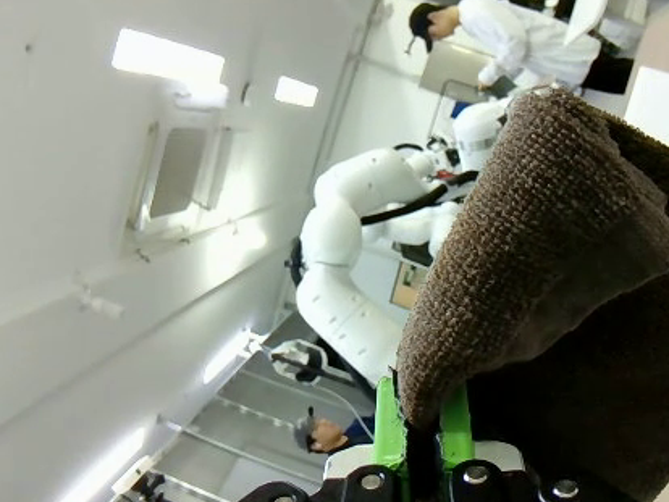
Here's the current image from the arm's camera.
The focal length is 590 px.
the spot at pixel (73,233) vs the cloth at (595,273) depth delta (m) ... 2.37
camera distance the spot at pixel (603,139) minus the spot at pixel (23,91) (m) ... -1.80
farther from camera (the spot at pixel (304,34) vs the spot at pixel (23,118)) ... spot at pixel (304,34)
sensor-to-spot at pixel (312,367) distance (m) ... 2.54
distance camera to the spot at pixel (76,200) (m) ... 2.43
